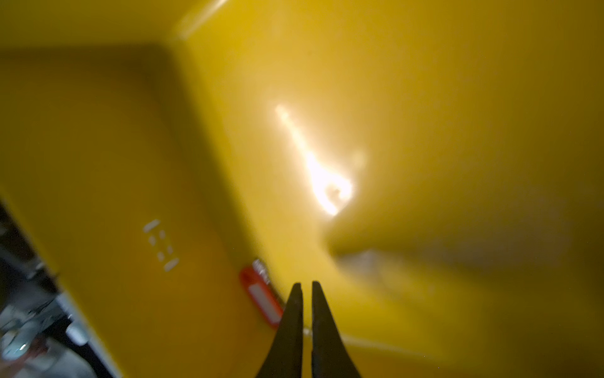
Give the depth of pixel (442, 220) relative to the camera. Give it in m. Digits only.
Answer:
0.080
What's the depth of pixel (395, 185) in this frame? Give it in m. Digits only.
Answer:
0.083
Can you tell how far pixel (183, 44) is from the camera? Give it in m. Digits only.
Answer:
0.103
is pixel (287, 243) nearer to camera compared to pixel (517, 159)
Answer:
no
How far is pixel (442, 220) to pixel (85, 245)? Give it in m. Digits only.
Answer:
0.140
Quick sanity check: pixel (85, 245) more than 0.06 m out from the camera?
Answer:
yes
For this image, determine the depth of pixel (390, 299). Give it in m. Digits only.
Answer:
0.098
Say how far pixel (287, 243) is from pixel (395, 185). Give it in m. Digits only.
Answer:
0.063
